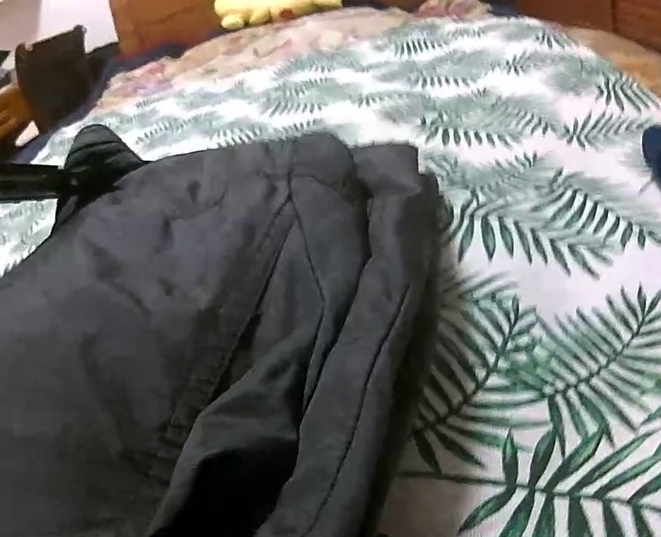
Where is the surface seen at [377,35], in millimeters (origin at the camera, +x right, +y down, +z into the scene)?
(120, -547, 987)

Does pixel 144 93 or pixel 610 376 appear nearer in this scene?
pixel 610 376

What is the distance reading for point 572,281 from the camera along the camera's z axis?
0.22 meters

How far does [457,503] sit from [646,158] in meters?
0.28

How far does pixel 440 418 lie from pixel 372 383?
50mm

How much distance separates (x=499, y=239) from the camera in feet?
0.88

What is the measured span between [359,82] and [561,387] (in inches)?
23.89

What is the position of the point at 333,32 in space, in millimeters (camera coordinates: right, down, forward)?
(27, -748, 1333)

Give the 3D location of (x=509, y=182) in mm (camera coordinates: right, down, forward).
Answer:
(135, -70, 334)

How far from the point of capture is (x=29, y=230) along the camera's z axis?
524 millimetres

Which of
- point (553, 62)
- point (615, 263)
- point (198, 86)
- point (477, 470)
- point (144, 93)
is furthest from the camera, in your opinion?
point (144, 93)

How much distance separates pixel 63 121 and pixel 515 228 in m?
1.52

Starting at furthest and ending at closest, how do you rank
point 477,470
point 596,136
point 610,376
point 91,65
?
point 91,65, point 596,136, point 610,376, point 477,470

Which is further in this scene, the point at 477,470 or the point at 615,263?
the point at 615,263

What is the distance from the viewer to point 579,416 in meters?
0.15

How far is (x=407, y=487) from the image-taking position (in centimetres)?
13.3

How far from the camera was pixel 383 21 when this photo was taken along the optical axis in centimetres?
134.9

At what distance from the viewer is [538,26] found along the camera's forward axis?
611 millimetres

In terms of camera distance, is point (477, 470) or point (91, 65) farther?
point (91, 65)

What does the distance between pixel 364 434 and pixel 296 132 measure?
1.573 ft

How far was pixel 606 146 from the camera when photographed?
34.4 centimetres

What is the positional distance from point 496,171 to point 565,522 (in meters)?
0.29

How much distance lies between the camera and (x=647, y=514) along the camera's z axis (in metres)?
0.10
